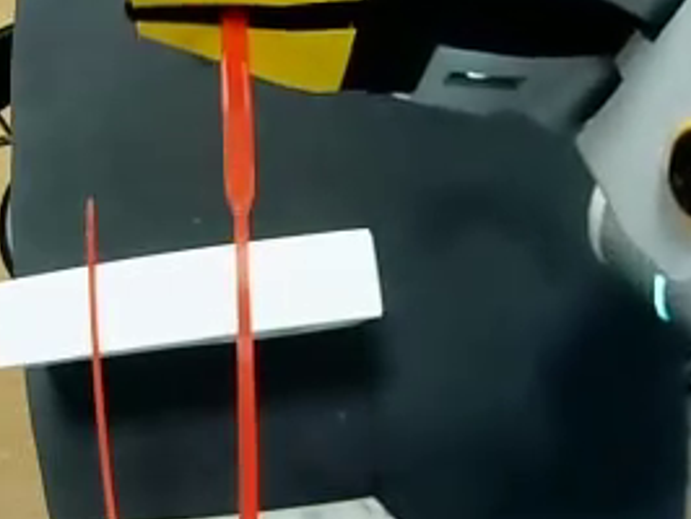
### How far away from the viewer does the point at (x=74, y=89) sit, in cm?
Roughly 48.1 centimetres.

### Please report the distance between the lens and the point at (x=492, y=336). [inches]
I'd estimate 20.0 inches.

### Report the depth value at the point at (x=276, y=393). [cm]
The point at (x=276, y=393) sits about 46.3 centimetres away.

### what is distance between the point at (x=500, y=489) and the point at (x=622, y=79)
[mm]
Looks like 438 millimetres.

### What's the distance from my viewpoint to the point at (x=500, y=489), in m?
Roughly 0.484 metres from the viewpoint.

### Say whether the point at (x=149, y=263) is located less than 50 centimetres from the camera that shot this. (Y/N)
Y

